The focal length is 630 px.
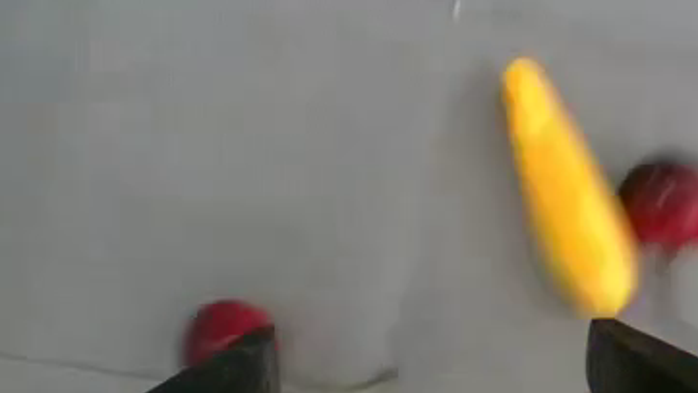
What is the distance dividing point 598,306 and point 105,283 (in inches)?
4.58

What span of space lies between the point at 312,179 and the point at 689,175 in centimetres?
9.4

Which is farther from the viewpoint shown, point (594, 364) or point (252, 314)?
point (252, 314)

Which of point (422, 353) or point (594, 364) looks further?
point (422, 353)

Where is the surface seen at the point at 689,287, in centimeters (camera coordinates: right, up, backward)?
(9.0, -2.4, -16.0)

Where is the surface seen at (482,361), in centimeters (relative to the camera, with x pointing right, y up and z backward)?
(3.3, -4.1, -15.1)

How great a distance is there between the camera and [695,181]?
0.152 metres

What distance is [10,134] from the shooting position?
0.469 ft

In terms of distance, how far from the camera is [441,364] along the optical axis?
150 mm

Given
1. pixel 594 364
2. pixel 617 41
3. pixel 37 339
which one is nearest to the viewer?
pixel 594 364

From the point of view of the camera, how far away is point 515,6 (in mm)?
159

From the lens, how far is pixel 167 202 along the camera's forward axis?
0.478ft

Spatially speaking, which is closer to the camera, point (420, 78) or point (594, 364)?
point (594, 364)

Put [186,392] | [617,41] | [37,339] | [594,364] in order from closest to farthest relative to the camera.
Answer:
[186,392]
[594,364]
[37,339]
[617,41]

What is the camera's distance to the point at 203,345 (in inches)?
5.56

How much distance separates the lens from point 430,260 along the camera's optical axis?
0.498 ft

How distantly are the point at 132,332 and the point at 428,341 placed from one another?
69mm

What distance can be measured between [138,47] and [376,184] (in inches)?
2.49

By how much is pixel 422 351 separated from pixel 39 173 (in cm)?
9.7

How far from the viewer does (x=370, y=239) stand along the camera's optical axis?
0.494 ft

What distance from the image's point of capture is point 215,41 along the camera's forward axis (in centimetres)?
15.0

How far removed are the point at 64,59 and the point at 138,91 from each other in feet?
0.057

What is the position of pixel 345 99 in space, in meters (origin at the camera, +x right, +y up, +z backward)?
(-0.001, 0.023, -0.152)
